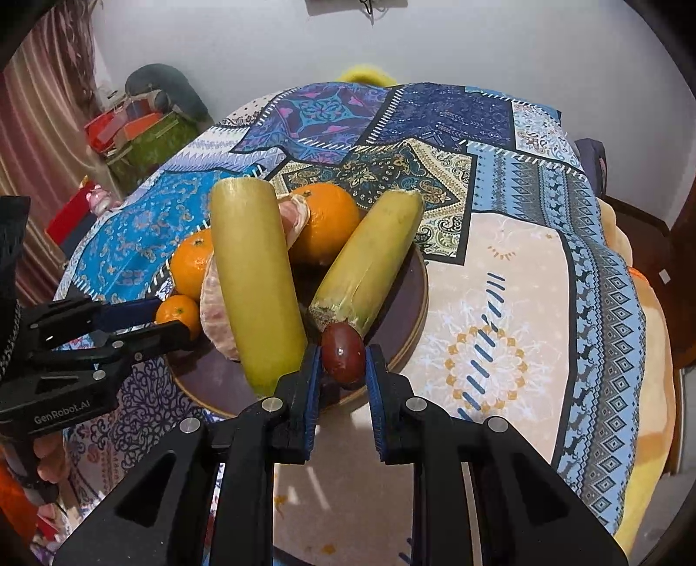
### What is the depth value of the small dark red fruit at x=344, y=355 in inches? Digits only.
4.4

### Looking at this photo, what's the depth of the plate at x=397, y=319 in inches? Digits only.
5.9

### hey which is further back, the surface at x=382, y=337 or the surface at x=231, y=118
surface at x=231, y=118

